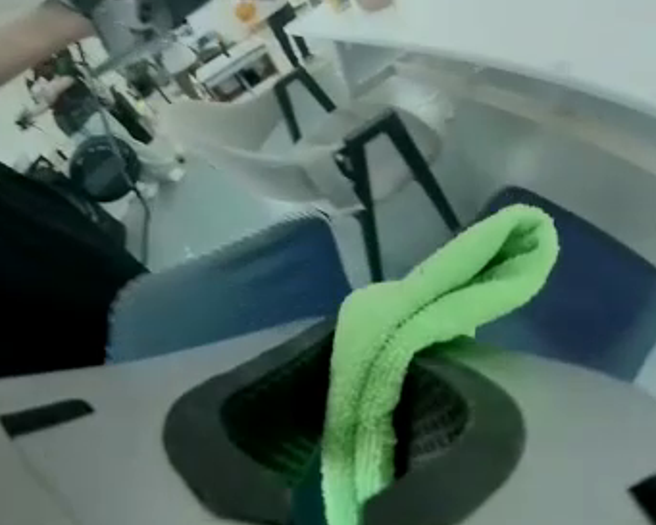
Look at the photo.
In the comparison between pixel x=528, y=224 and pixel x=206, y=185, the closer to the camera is pixel x=528, y=224.
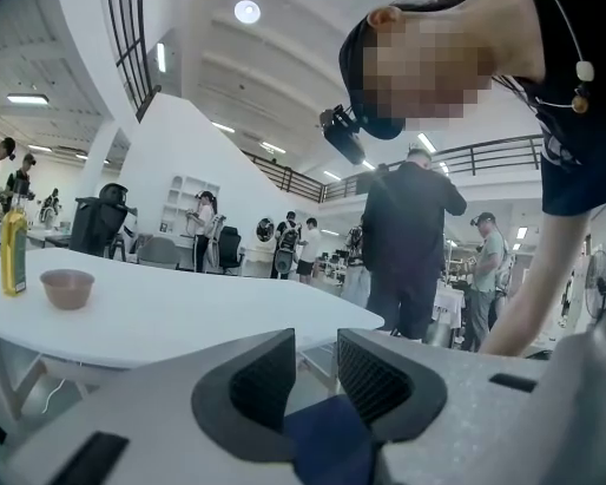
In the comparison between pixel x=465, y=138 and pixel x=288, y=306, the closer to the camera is pixel x=288, y=306.
